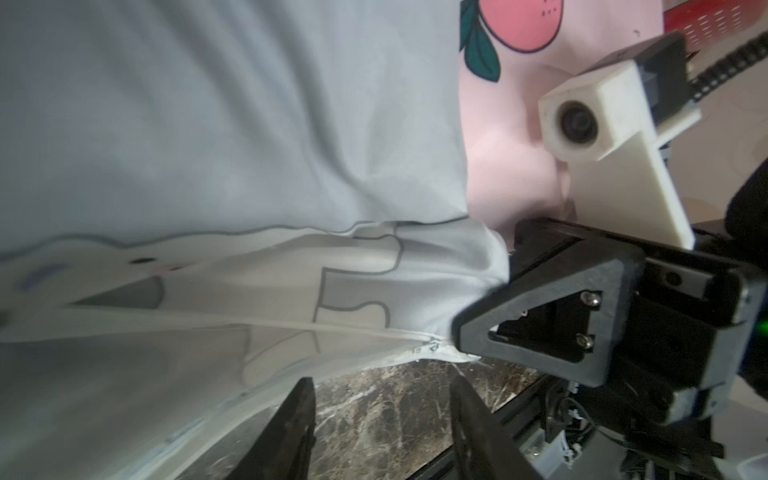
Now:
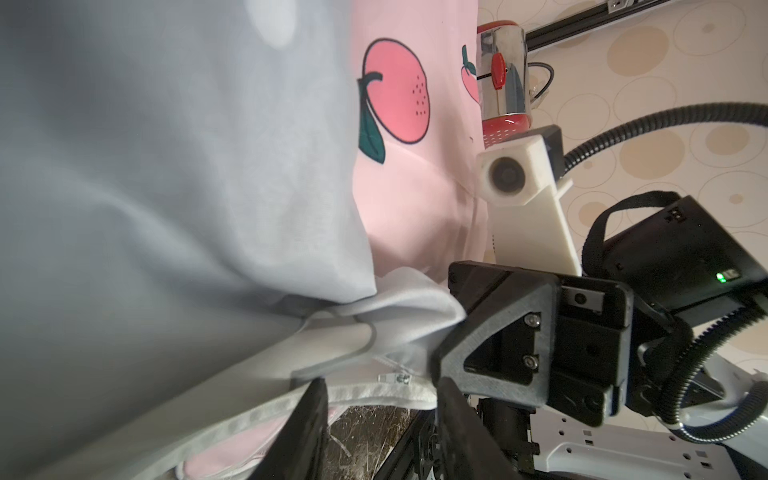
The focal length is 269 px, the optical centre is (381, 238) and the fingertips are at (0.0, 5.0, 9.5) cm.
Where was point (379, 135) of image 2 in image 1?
[493, 51]
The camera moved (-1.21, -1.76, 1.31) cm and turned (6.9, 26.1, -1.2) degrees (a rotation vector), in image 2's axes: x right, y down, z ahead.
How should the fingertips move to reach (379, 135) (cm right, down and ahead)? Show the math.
Same point in image 1: (493, 51)
Lens distortion: small, but non-square pixels can throw off triangulation
Estimated depth ≈ 12.7 cm
Right of the camera ≈ -0.1 cm
Down from the camera ≈ -4.6 cm
Offset = (right, down, depth) - fingertips = (-0.1, -4.6, 12.7) - (0.0, 5.0, 9.5) = (-0.1, -9.6, 3.2) cm
Between the fingers? no
